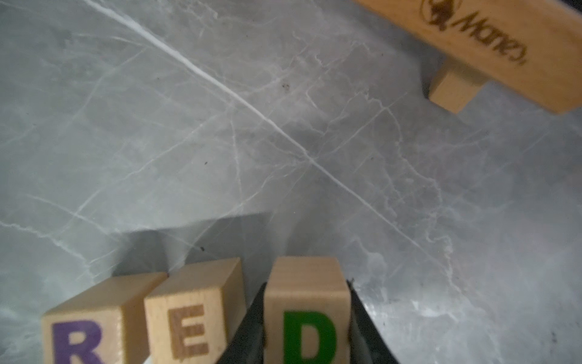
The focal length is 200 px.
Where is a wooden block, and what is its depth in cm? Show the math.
Location: (308, 304)
Edges: (264, 310), (350, 310)
Apparent span = 350 - 264 = 86 px
Physical span: about 2.9 cm
Depth = focal length * physical span / apparent span = 200 * 2.9 / 86 = 6.7 cm
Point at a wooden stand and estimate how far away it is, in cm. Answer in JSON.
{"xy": [457, 82], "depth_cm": 9.9}
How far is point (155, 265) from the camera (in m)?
0.11
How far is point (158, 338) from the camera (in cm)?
7.9
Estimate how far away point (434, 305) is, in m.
0.11
